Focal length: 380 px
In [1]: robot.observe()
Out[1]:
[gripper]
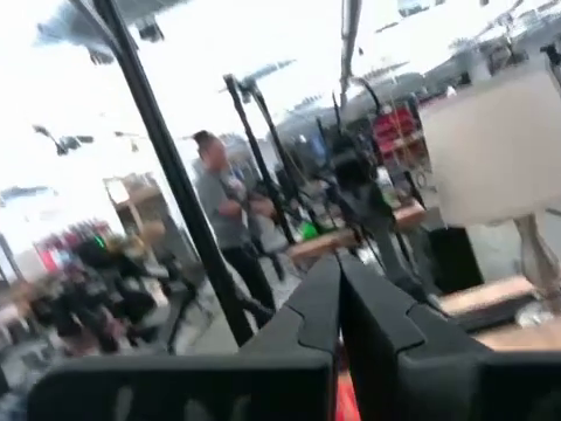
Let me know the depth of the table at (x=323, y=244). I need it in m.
Looks like 2.07 metres.
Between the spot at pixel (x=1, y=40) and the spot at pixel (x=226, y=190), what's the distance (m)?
Close to 2.36 metres.
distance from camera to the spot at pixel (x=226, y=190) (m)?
Estimated at 2.44 metres.
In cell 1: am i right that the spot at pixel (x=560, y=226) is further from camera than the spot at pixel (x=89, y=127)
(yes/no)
No
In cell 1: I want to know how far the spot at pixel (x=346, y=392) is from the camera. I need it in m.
Somewhere near 0.69 metres.
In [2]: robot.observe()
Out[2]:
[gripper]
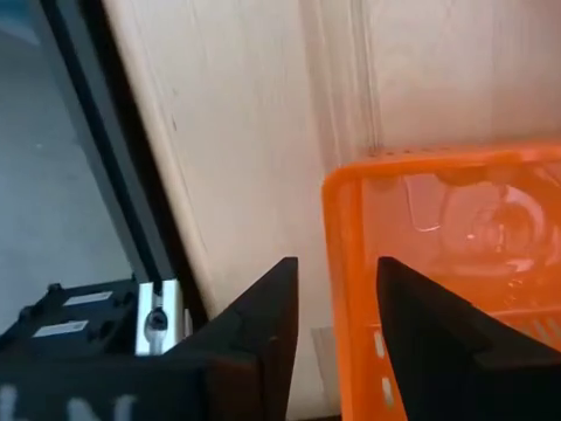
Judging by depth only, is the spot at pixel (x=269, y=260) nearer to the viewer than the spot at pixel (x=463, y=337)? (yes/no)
No
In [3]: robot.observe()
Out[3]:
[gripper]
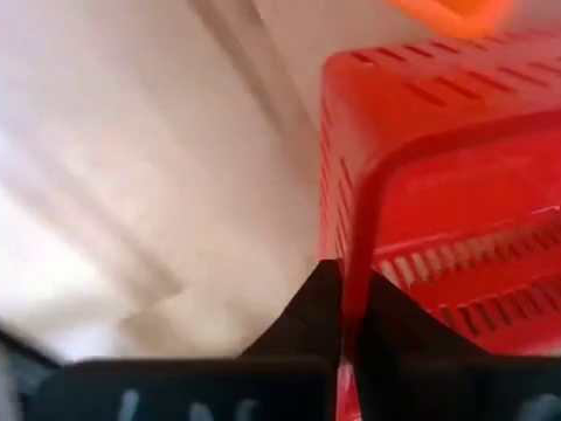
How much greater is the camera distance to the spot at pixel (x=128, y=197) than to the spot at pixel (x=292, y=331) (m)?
I'd say 0.10 metres.
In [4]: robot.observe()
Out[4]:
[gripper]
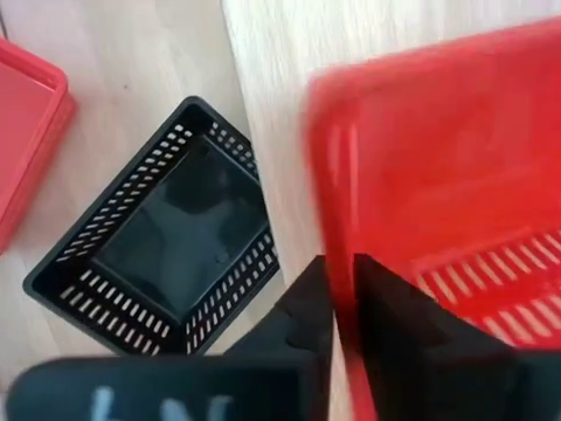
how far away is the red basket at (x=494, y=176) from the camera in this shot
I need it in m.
It's 0.17 metres away.
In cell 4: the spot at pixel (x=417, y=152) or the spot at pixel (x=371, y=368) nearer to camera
The nearer one is the spot at pixel (x=371, y=368).
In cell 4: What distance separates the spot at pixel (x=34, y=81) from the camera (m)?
The spot at pixel (x=34, y=81) sits about 0.27 metres away.
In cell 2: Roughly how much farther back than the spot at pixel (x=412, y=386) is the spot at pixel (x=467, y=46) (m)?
The spot at pixel (x=467, y=46) is farther by 0.06 metres.
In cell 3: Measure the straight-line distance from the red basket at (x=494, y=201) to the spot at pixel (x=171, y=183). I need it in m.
About 0.15 metres apart.
